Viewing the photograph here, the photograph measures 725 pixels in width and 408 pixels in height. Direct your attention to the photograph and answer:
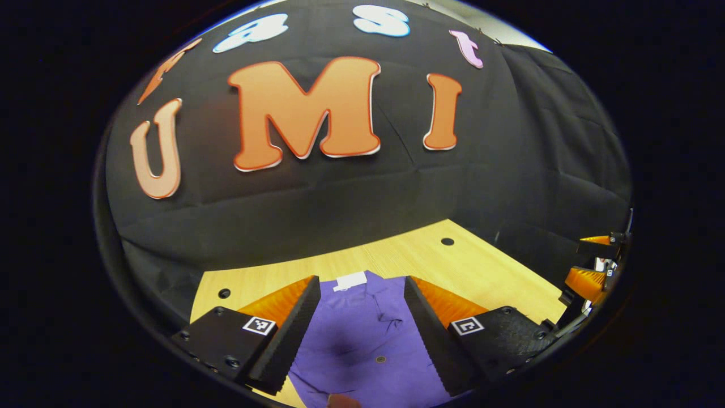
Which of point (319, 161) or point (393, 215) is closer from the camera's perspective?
point (319, 161)

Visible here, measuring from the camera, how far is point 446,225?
0.781 meters

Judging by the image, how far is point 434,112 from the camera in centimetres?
43.9

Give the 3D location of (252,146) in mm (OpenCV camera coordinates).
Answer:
(-259, -165, 349)

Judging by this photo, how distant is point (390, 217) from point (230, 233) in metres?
0.533

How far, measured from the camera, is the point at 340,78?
32.3cm

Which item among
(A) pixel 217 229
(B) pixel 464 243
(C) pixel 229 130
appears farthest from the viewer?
(B) pixel 464 243

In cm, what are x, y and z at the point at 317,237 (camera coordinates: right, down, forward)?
(-14.4, 11.0, 57.0)

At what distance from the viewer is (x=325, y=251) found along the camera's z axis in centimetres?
62.1

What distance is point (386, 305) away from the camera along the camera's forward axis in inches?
16.71

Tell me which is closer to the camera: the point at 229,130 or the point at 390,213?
the point at 229,130

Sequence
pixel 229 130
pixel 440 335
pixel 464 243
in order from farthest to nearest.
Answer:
pixel 464 243
pixel 229 130
pixel 440 335

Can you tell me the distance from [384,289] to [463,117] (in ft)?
2.242

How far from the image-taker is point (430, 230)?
75.8cm

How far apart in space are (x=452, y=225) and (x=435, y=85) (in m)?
0.672

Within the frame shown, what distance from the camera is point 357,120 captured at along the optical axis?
39.6 centimetres

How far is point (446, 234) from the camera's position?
721mm

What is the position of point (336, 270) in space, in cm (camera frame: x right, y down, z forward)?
(-8.9, 24.8, 59.4)

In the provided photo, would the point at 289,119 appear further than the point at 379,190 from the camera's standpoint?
No

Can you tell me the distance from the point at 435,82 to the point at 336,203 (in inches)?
20.67

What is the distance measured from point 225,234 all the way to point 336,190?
0.391 metres

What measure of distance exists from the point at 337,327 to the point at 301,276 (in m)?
0.259

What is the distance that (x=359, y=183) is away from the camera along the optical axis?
1.677 feet
